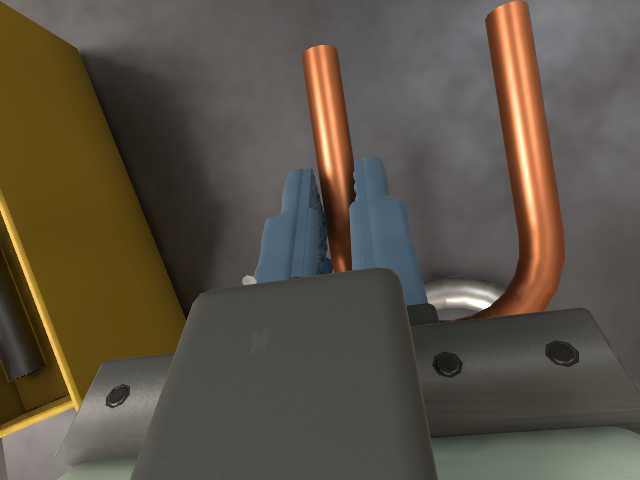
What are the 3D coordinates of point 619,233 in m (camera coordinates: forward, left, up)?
(0.220, -0.166, 0.004)

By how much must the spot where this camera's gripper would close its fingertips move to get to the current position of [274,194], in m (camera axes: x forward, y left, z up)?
(0.094, 0.036, 0.010)

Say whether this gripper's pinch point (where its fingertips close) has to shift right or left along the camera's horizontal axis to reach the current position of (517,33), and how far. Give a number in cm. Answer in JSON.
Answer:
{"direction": "right", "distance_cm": 6.3}

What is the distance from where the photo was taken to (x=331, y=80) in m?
0.154

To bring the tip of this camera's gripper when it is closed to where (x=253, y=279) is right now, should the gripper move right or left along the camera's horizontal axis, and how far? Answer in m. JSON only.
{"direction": "left", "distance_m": 0.018}

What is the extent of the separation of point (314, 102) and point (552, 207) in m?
0.096

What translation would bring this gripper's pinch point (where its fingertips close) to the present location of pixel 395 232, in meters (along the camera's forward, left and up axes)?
(-0.047, -0.013, -0.016)

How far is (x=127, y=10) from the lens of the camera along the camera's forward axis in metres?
0.266

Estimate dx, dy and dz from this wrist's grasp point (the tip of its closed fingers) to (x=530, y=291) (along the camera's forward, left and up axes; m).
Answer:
(-0.015, -0.068, -0.037)

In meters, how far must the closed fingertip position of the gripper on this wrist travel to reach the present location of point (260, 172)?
0.108

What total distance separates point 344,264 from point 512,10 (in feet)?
0.361

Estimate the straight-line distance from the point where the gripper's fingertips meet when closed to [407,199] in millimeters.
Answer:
93

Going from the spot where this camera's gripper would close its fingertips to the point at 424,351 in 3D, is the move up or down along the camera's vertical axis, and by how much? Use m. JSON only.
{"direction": "down", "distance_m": 0.038}

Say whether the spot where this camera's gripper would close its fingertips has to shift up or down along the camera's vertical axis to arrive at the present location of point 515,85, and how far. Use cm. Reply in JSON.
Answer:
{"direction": "up", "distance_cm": 3.7}

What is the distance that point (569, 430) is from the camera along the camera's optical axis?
0.185ft

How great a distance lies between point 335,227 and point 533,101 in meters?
0.084

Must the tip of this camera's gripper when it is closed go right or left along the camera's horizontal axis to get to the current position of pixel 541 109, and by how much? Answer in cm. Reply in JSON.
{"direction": "right", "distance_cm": 7.2}

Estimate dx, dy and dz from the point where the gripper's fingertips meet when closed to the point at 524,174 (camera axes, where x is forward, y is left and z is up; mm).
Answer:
(-13, -66, 5)

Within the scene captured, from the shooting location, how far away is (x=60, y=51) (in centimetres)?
25.0

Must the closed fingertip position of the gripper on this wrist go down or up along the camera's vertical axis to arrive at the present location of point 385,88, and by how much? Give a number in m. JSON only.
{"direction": "up", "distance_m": 0.073}
